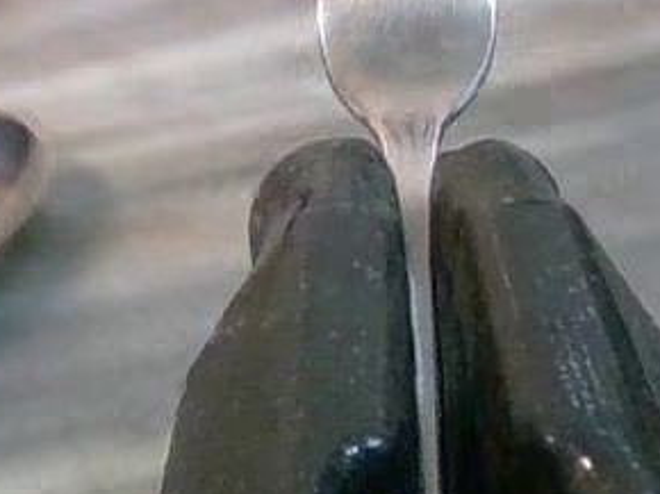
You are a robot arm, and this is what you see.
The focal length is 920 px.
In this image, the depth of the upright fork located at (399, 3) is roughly 4.5 inches.
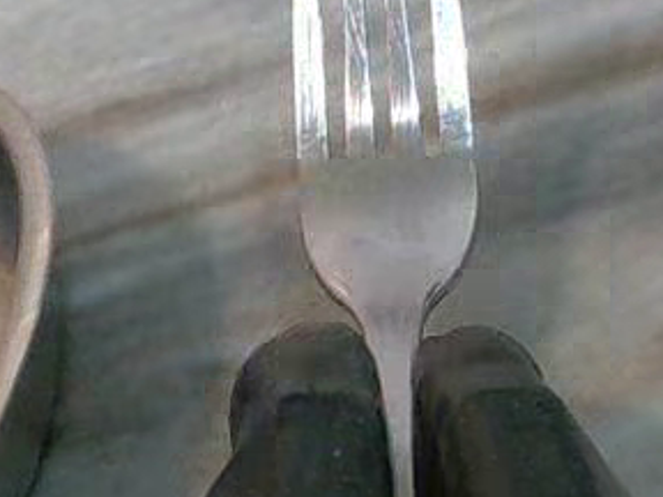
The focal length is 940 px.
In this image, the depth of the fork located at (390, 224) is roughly 4.8 inches.
